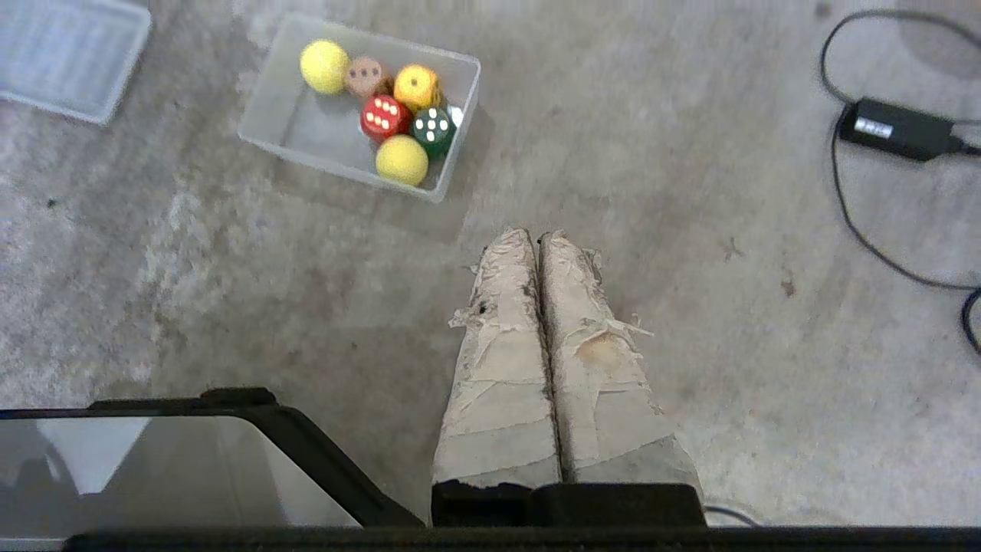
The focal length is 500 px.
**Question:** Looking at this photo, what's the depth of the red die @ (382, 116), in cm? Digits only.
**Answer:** 61.7

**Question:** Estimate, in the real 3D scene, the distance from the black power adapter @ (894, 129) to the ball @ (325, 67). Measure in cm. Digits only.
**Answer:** 71.3

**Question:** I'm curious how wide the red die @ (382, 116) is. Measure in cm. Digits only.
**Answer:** 6.1

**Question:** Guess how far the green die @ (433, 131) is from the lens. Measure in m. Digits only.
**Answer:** 0.609

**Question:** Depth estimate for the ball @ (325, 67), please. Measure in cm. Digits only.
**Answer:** 62.7

